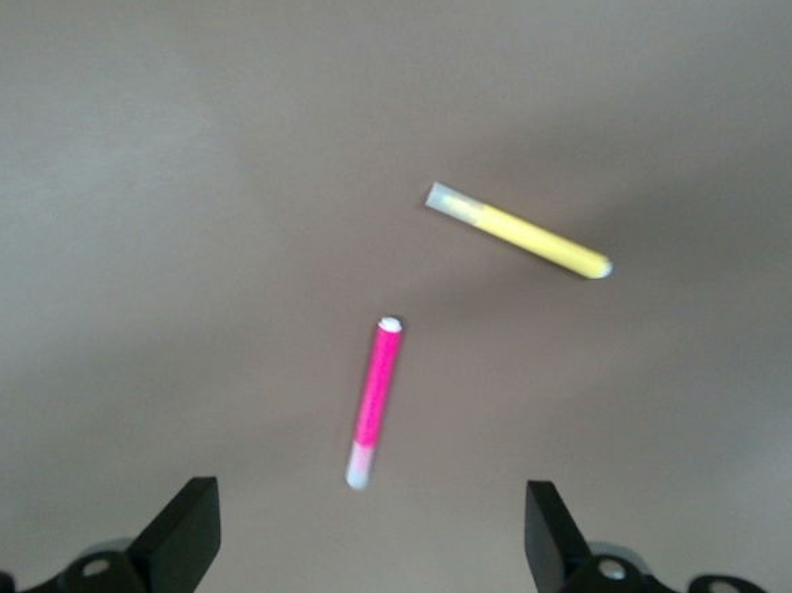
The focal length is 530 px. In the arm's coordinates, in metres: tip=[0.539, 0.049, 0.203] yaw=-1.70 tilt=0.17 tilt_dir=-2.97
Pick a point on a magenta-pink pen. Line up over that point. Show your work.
Magenta-pink pen: at (389, 328)
Going straight down, the gripper lands at: (377, 307)
Offset right in the picture: about 0.008 m
Offset up in the picture: about -0.013 m
Picture right, in the arm's axes = (cos(yaw), sin(yaw)) = (cos(-1.70), sin(-1.70)) = (-0.129, -0.992)
Picture up, in the arm's axes = (-sin(yaw), cos(yaw)) = (0.992, -0.129)
Move = offset right * picture right + offset up * picture up = 0.008 * (-0.129, -0.992) + (-0.013) * (0.992, -0.129) = (-0.014, -0.006) m
Target = tip + move = (0.539, 0.049) + (-0.014, -0.006) = (0.525, 0.043) m
Distance to move = sqrt((-0.014)^2 + (-0.006)^2) = 0.015 m
Already lined up (within 0.02 m)? 0.015 < 0.02, so yes
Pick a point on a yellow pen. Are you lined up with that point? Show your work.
Yellow pen: at (592, 265)
Going straight down, the gripper lands at: (377, 307)
Offset right in the picture: about 0.144 m
Offset up in the picture: about 0.027 m
Picture right, in the arm's axes = (cos(yaw), sin(yaw)) = (cos(-1.70), sin(-1.70)) = (-0.129, -0.992)
Picture up, in the arm's axes = (-sin(yaw), cos(yaw)) = (0.992, -0.129)
Move = offset right * picture right + offset up * picture up = 0.144 * (-0.129, -0.992) + 0.027 * (0.992, -0.129) = (0.008, -0.146) m
Target = tip + move = (0.539, 0.049) + (0.008, -0.146) = (0.547, -0.097) m
Distance to move = sqrt(0.008^2 + (-0.146)^2) = 0.146 m
Lined up (within 0.02 m)? 0.146 >= 0.02, so no
